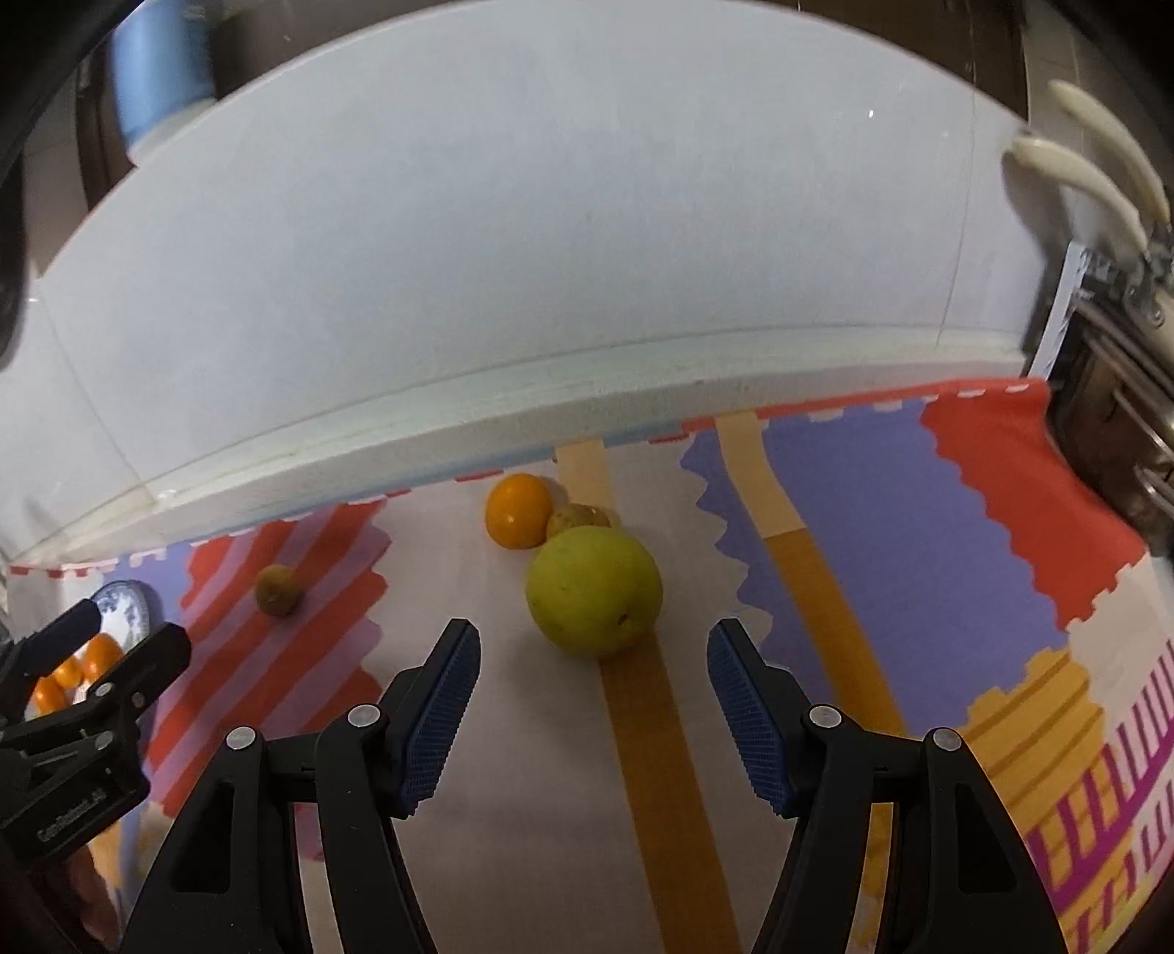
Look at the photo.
Put a dot at the midpoint of the big yellow-green fruit at (593, 584) and the smaller speckled brown fruit at (279, 594): is the smaller speckled brown fruit at (279, 594) to the dot's right or left?
A. left
B. right
A
To grab the smaller speckled brown fruit at (279, 594), should the gripper move toward the right or left side of the image?
A. right
B. left
B
